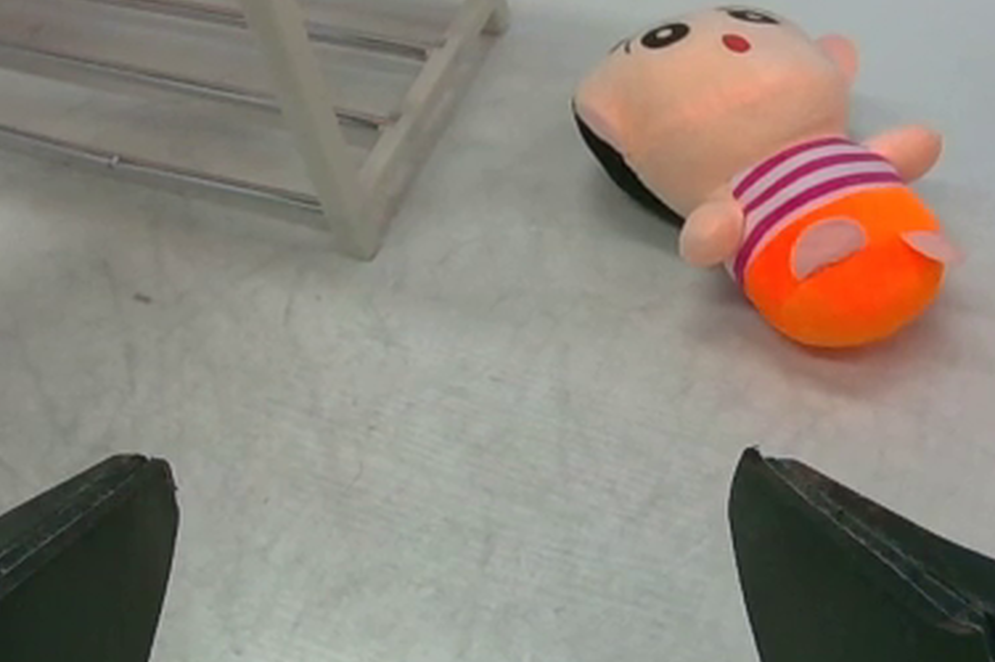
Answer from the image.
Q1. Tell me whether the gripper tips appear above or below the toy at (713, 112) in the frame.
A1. below

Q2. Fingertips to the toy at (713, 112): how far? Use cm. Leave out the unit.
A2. 31.5

